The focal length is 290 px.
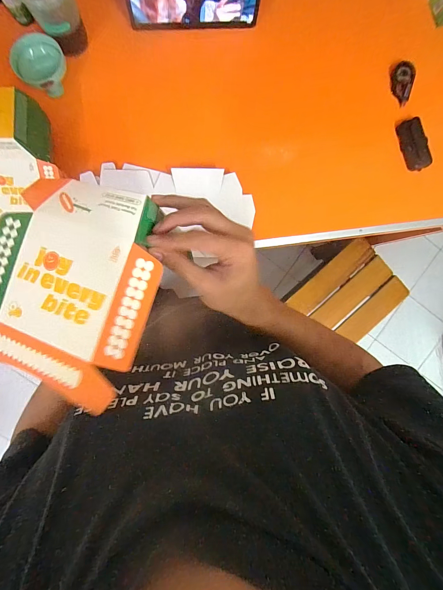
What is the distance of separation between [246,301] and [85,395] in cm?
16.8

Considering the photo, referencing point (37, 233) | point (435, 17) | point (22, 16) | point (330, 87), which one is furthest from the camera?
point (330, 87)

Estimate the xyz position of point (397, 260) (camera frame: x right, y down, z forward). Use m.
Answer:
(1.019, -0.200, 1.696)

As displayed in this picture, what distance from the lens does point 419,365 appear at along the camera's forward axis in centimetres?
159.8

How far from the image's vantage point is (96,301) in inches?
9.82

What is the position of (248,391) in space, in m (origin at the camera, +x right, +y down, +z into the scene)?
(0.023, 0.081, 0.245)

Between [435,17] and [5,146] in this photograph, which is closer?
[5,146]

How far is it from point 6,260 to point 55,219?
64 mm

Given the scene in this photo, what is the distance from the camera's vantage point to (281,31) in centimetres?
77.5

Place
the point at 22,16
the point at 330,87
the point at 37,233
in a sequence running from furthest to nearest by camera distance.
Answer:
the point at 330,87 > the point at 22,16 > the point at 37,233

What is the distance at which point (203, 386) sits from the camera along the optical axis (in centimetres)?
26.9

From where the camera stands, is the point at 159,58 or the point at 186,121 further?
the point at 186,121

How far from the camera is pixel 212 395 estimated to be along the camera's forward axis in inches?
9.91

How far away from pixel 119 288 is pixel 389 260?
1.855 m

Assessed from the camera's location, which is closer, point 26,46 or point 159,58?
point 26,46

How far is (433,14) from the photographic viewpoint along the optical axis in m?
0.639

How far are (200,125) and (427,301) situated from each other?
5.070ft

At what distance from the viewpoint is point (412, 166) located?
648 millimetres

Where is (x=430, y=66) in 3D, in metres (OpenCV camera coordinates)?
(0.503, -0.551, 0.705)

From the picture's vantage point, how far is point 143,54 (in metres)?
0.660

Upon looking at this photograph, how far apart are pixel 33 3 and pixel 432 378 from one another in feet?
6.808

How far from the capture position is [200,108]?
2.624 feet

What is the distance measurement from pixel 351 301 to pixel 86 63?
1.037 m
